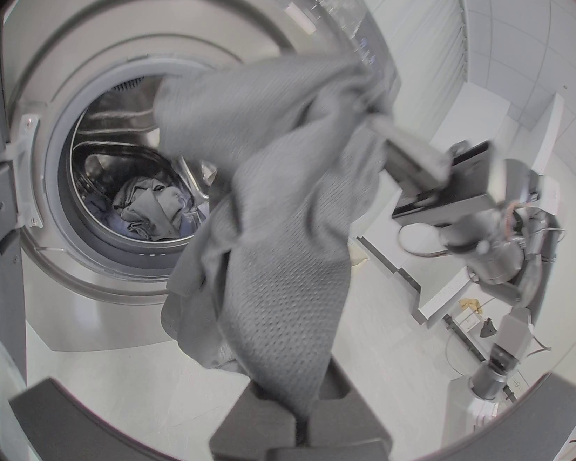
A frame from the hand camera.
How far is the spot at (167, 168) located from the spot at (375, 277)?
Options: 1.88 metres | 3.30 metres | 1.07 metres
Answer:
1.88 metres
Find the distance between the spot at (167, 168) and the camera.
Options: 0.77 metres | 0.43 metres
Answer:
0.43 metres
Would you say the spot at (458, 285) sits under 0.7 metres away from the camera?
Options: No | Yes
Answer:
No
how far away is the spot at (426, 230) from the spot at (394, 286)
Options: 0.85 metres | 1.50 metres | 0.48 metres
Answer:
0.85 metres
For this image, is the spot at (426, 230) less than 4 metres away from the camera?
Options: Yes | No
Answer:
Yes
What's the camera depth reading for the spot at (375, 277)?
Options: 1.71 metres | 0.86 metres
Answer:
1.71 metres
